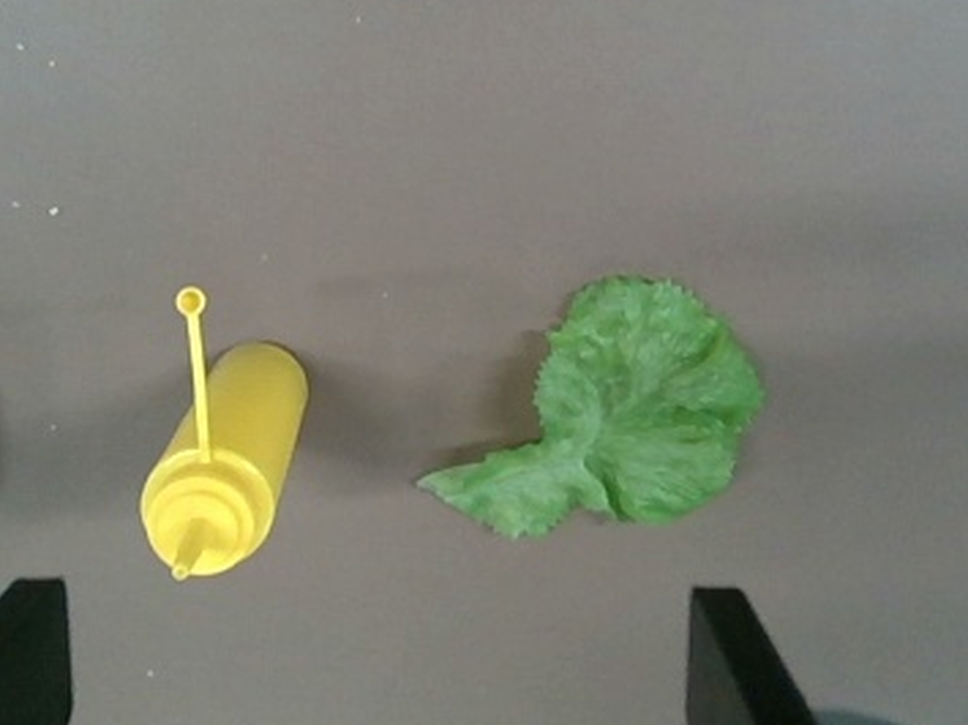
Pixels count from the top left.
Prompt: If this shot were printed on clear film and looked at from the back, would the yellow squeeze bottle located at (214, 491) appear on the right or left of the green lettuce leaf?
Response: right

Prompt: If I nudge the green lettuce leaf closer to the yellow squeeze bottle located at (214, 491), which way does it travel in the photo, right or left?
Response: left

